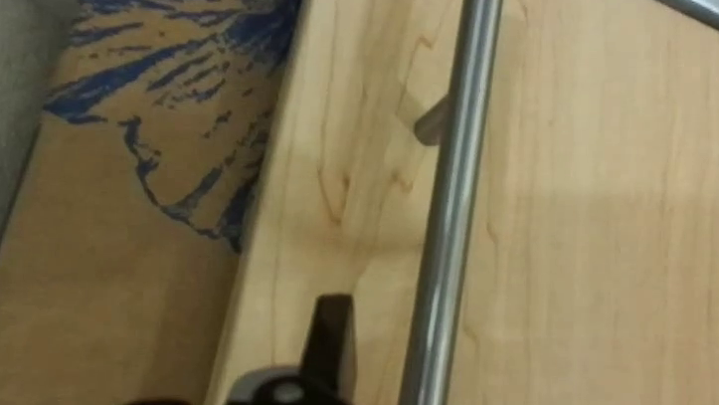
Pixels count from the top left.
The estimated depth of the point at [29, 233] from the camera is 19.7 centimetres.
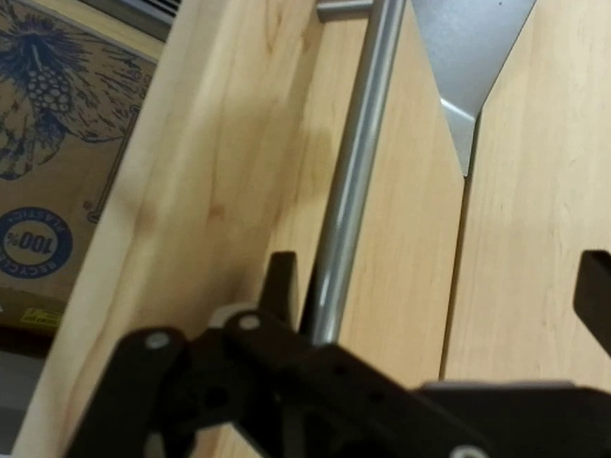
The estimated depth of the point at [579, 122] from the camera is 60.0 centimetres.
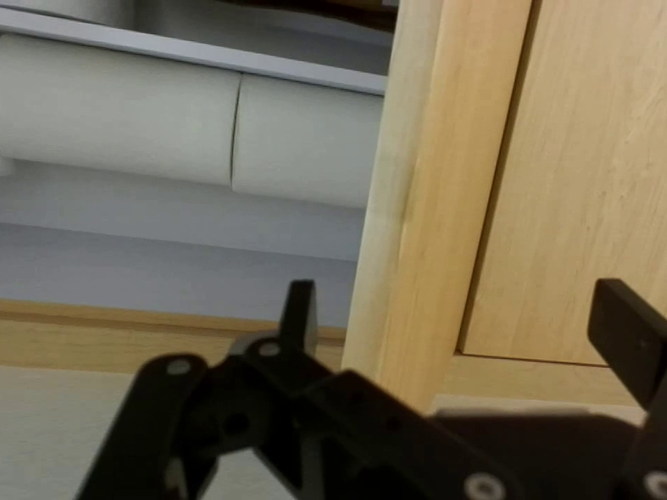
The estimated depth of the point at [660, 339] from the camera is 12.1 centimetres.
